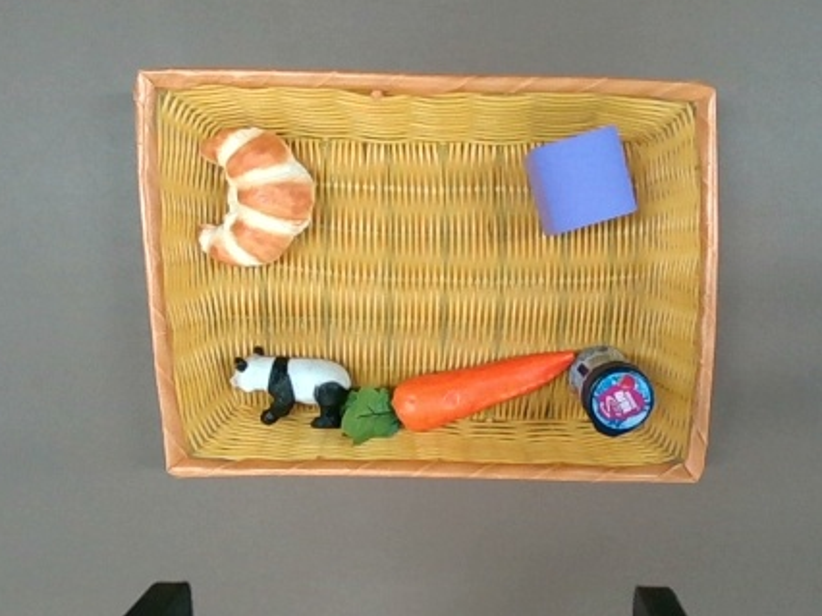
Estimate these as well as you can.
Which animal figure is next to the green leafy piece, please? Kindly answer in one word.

Panda

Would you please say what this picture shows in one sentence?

The picture shows a woven basket on a grey surface holding several assorted items, including toy-like food, an animal figure, a block and a small container.

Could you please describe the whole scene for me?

A yellow woven basket with an orange-brown rim sits on a plain grey surface, seen from above. Inside it are a croissant, a purple-blue block, a toy panda, a carrot with a green leafy top, and a small container with a dark-rimmed, colourful lid. Two dark gripper tips are visible at the bottom edge of the photo.

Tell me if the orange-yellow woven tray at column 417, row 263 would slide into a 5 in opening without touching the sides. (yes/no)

no

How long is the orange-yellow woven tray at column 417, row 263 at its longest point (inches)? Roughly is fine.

roughly 16 in

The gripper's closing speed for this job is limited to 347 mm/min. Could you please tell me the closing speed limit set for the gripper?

347 mm/min

